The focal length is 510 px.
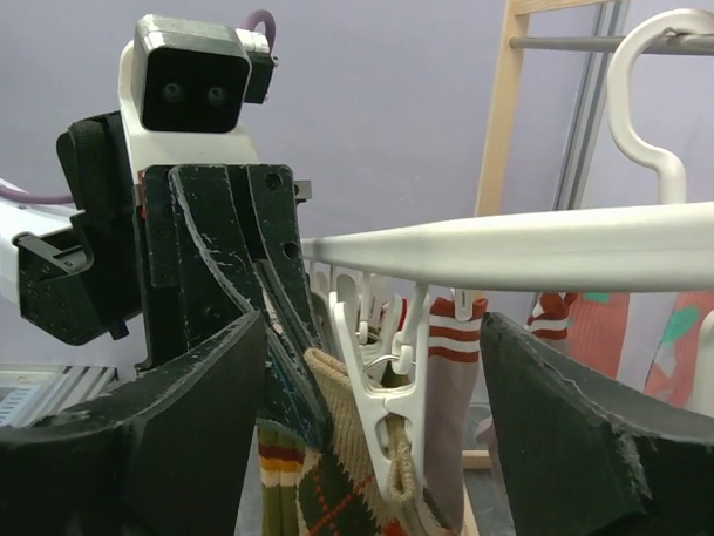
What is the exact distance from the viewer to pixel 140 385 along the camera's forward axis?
92 mm

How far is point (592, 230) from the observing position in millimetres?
85

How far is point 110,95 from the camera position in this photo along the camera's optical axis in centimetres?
71.2

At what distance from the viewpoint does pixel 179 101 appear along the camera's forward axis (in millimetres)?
213

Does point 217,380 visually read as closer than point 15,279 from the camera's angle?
Yes

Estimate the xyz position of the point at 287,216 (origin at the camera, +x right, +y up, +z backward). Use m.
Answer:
(-0.029, 0.022, -0.218)

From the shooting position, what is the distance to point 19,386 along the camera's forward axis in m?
0.824

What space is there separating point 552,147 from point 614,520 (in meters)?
0.771

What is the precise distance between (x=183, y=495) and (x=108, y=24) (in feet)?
2.478

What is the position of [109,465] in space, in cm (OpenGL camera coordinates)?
(-3.0, -2.4, -6.4)

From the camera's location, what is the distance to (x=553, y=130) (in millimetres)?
747

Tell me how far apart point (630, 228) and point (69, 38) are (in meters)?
0.795

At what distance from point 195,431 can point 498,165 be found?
1.658ft

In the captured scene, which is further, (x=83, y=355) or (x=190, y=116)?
(x=83, y=355)

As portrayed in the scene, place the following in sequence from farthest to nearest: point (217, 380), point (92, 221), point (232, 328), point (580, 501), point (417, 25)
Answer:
point (417, 25) → point (92, 221) → point (232, 328) → point (217, 380) → point (580, 501)

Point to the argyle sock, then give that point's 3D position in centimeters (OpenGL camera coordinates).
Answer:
(347, 486), at (-0.3, -7.3, -17.0)

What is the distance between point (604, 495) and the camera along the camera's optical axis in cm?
6.7

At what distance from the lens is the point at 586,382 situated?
89 mm
